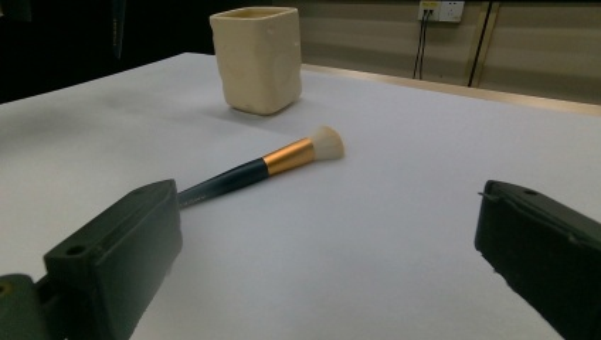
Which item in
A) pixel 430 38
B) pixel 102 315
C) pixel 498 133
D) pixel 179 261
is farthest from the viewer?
pixel 430 38

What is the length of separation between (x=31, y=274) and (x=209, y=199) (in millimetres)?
118

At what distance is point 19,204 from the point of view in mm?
255

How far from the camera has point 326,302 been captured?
0.548 feet

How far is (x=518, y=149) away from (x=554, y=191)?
6.1 centimetres

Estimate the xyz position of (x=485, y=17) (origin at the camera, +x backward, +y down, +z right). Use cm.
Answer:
(-120.8, -60.1, 73.3)

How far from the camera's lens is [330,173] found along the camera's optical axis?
266mm

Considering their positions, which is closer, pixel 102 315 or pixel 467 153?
pixel 102 315

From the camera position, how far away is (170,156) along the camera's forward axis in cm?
30.5

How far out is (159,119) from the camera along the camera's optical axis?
38.1 cm

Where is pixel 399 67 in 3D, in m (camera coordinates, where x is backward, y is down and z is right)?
(-1.469, -0.489, 0.473)

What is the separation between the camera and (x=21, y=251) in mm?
211

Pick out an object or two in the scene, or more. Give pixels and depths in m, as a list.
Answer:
- cup (257, 60): 0.326 m
- small brush (262, 166): 0.255 m

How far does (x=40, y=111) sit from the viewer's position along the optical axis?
0.431m

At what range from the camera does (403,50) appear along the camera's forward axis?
142.0cm

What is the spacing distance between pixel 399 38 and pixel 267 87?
127.6 cm

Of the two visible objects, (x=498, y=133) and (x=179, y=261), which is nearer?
(x=179, y=261)

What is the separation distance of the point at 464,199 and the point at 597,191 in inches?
3.82
